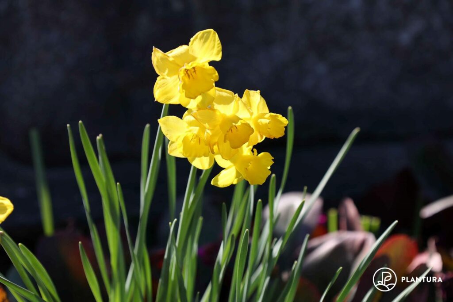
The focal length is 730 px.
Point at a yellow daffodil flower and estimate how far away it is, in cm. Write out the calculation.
Position in the image: (188, 71)
Edges: (166, 102), (215, 32)
Size in the image = √((215 − 166)² + (102 − 32)²) = 85 px
Actual size ≈ 5.2 cm
Distance = focal length × actual size ÷ size in the image = 730 × 5.2 ÷ 85 = 44.7 cm
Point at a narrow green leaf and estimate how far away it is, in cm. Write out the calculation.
Position in the image: (88, 214)
Edges: (67, 125), (108, 292)
Size in the image = √((108 − 67)² + (292 − 125)²) = 172 px
Actual size ≈ 13.3 cm
Distance = focal length × actual size ÷ size in the image = 730 × 13.3 ÷ 172 = 56.4 cm
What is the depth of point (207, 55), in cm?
44.7
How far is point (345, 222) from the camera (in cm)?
76.8
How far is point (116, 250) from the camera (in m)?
0.57
